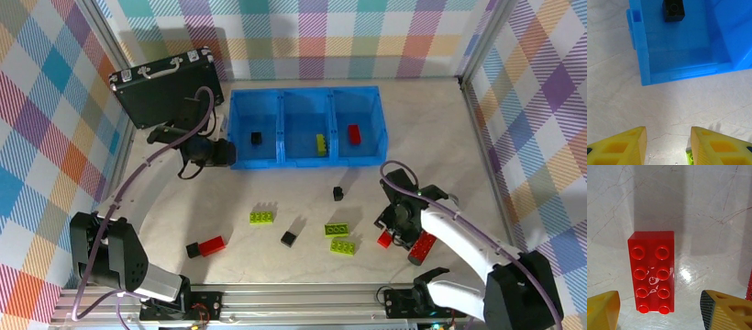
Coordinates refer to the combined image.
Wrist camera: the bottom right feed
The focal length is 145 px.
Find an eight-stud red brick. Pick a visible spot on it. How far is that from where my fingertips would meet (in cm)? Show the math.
Where the fingertips would meet: at (660, 298), depth ≈ 9.3 cm
Eight-stud red brick: at (652, 273), depth ≈ 10.2 cm
Ahead = object depth − fingertip depth = 10.2 − 9.3 = 0.9 cm
Right of the fingertips ≈ -0.5 cm
Down from the fingertips ≈ -1.4 cm
Total distance = √(ahead² + right² + down²) = √(0.9² + (-0.5)² + (-1.4)²) = 1.7 cm
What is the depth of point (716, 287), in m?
0.13
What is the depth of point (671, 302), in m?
0.11
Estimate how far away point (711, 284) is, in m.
0.12
